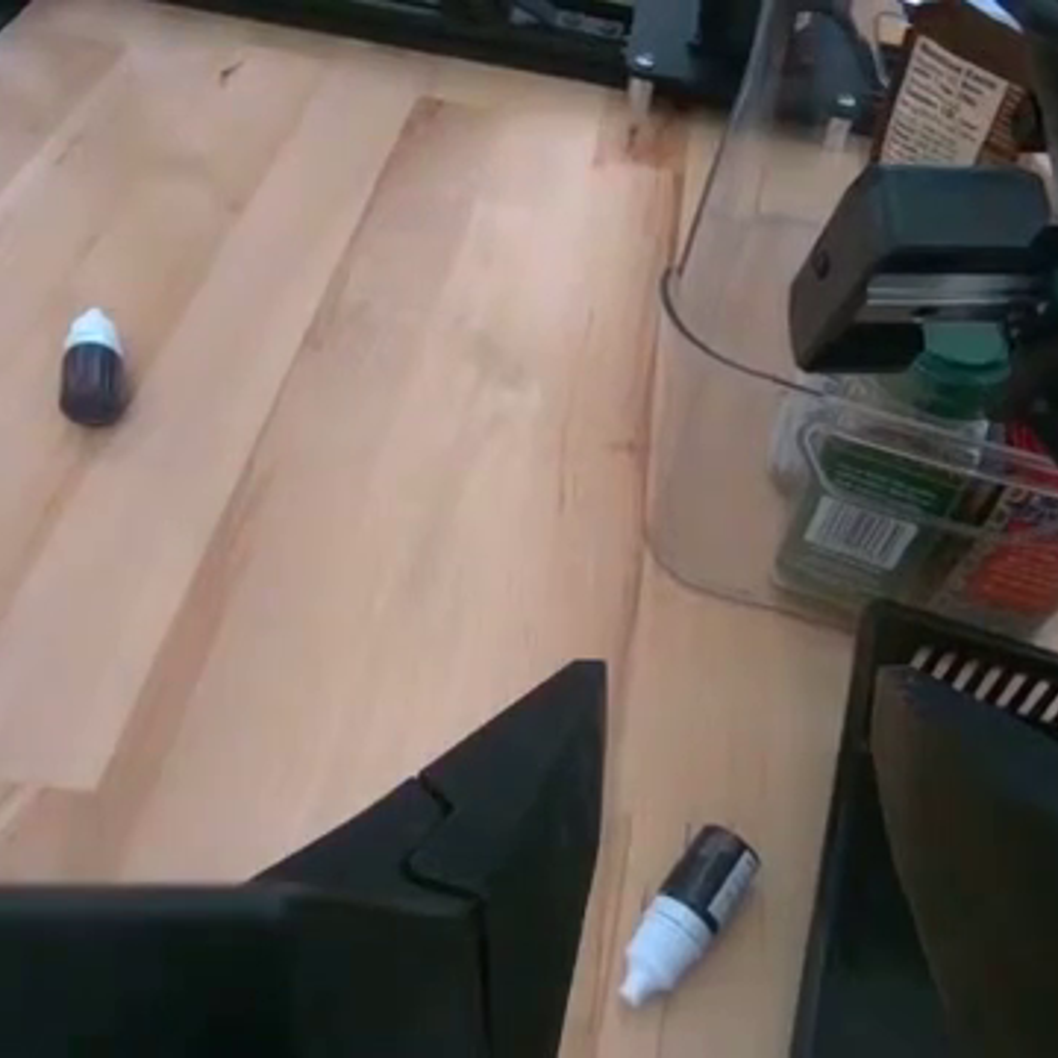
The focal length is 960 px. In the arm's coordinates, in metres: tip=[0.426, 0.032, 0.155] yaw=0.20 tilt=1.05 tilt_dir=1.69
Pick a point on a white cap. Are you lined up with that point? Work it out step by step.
White cap: pixel (668, 941)
Going straight down, the gripper lands at: (609, 1026)
Offset right in the picture ≈ 0.013 m
Offset up in the picture ≈ 0.017 m
Picture right, in the arm's axes = (cos(yaw), sin(yaw)) = (cos(0.20), sin(0.20)) = (0.980, 0.199)
Picture up, in the arm's axes = (-sin(yaw), cos(yaw)) = (-0.199, 0.980)
Move = offset right × picture right + offset up × picture up = 0.013 × (0.980, 0.199) + 0.017 × (-0.199, 0.980) = (0.009, 0.019) m
Target = tip + move = (0.426, 0.032) + (0.009, 0.019) = (0.435, 0.051) m
Length of the move = √(0.009² + 0.019²) = 0.021 m
Lined up (within 0.02 m)? 0.021 ≥ 0.02, so no
